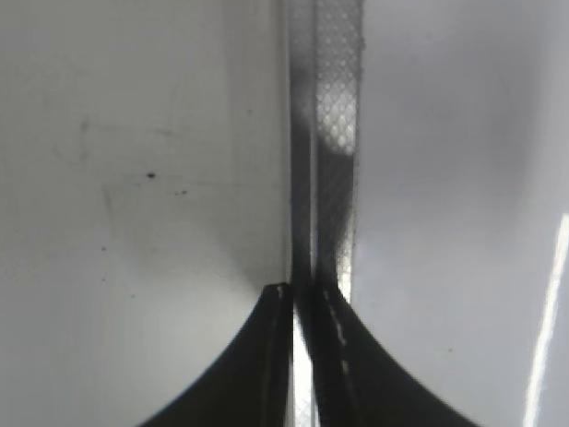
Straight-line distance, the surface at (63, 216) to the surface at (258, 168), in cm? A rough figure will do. roughly 5cm
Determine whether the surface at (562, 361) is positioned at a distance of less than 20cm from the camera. yes
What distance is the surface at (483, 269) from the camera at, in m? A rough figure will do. roughly 0.14m
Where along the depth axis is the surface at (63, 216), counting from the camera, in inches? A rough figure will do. roughly 5in
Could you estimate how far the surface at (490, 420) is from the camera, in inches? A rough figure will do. roughly 6in
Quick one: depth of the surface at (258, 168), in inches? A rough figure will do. roughly 5in
